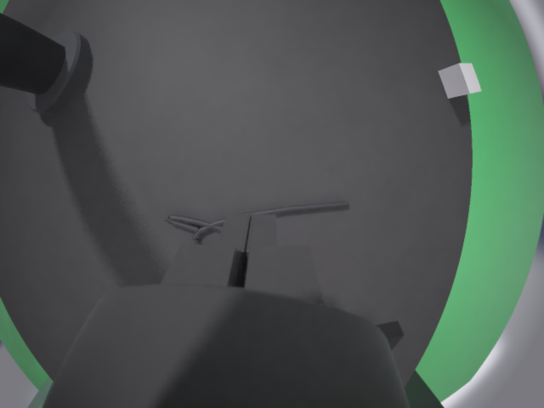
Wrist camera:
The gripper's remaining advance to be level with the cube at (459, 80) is 8.6 cm.
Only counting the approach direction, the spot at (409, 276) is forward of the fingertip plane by 4.9 cm.
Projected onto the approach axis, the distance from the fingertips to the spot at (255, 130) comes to 7.0 cm.
